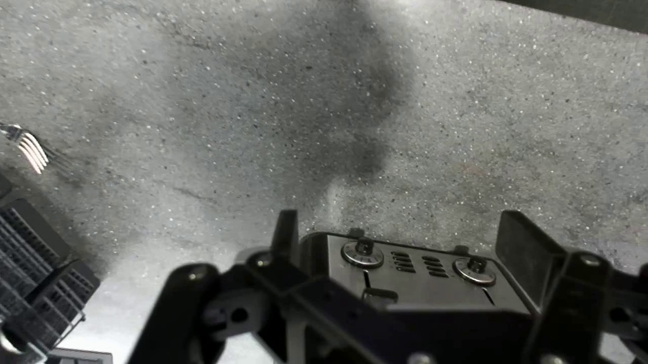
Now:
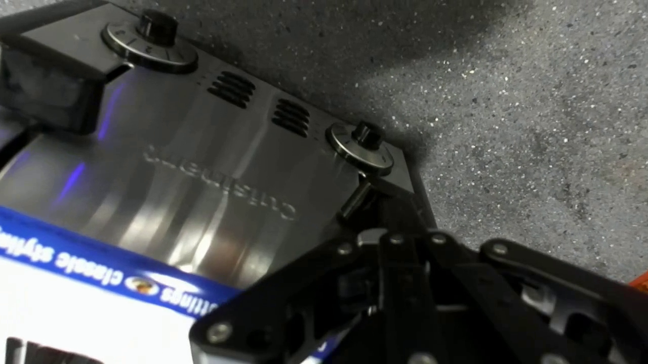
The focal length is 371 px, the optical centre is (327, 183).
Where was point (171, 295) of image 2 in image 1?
out of view
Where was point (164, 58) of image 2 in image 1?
[376, 261]
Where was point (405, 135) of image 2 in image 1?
[489, 250]
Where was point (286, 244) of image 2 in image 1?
hidden
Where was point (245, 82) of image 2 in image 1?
[404, 255]
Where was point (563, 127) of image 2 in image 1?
[582, 221]
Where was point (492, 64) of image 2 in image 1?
[528, 203]
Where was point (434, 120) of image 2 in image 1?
hidden
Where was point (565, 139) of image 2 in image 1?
[586, 227]
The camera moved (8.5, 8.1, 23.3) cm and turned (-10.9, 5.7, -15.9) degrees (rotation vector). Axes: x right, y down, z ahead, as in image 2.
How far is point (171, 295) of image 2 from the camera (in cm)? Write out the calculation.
In image 1: out of view, so can't triangulate
Estimated depth: about 13.1 cm
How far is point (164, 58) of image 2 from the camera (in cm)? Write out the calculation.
In image 1: (376, 261)
Lens distortion: small
Corrected for the turn = (376, 261) rotated by (10.9, -5.7, 15.9) degrees = (326, 195)
Disparity in x = 326 - 164 = 162 px
Pixels from centre = 326 - 327 = -1 px
Depth = (focal length * move right - pixels from centre * move ahead) / disparity = (371 * 8.5 - (-1) * 23.3) / 162 = (3153.5 - (-23.3)) / 162 = 3176.8 / 162 = 19.6 cm
